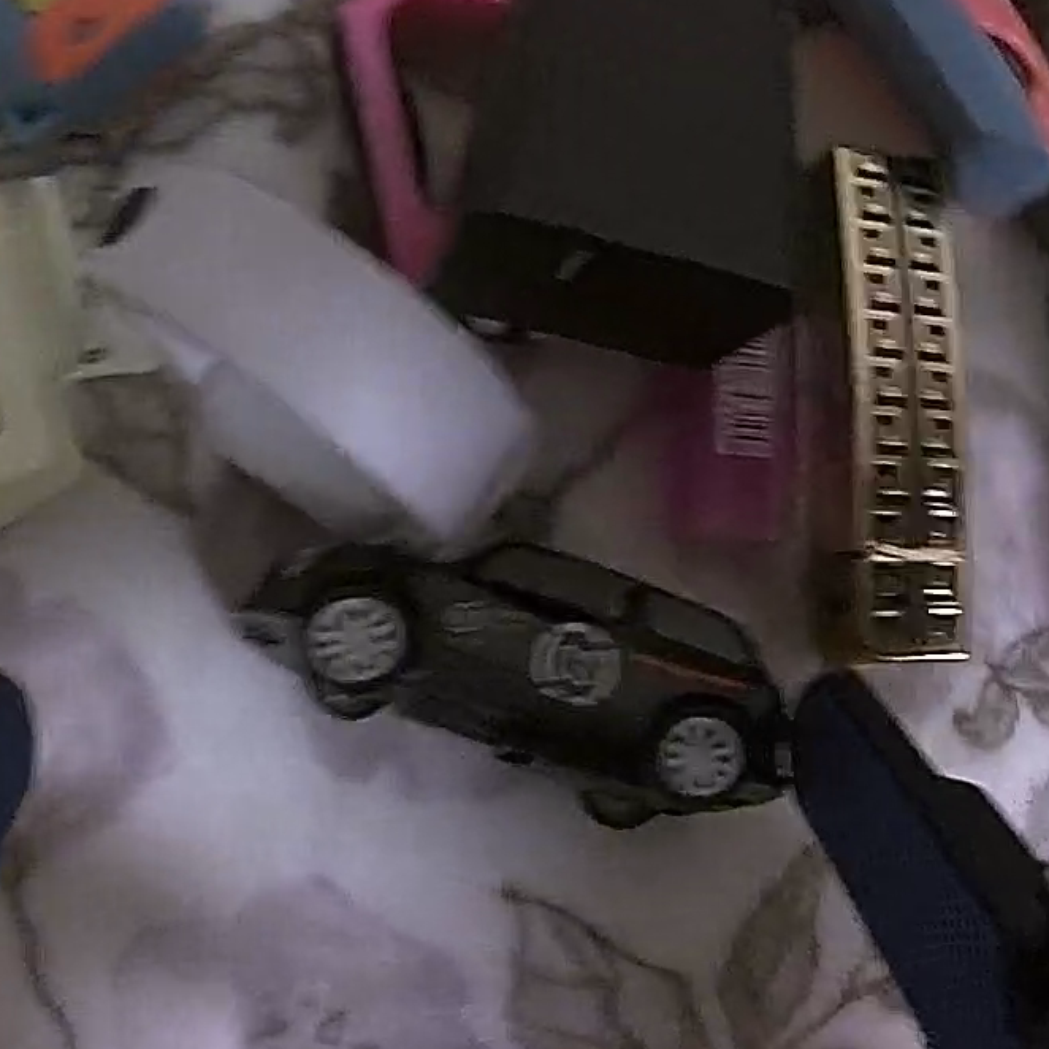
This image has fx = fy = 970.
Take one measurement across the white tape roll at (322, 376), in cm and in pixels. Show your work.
True size ≈ 5.7 cm
Opposite edges: (121, 221), (495, 512)
Size in the image = √((495 − 121)² + (512 − 221)²) = 474 px
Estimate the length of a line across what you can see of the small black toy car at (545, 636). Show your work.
True size ≈ 2.7 cm
Opposite edges: (497, 756), (578, 557)
Size in the image = √((578 − 497)² + (756 − 557)²) = 215 px
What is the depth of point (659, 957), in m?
0.13
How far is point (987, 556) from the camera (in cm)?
13.8
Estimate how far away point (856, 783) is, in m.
0.09
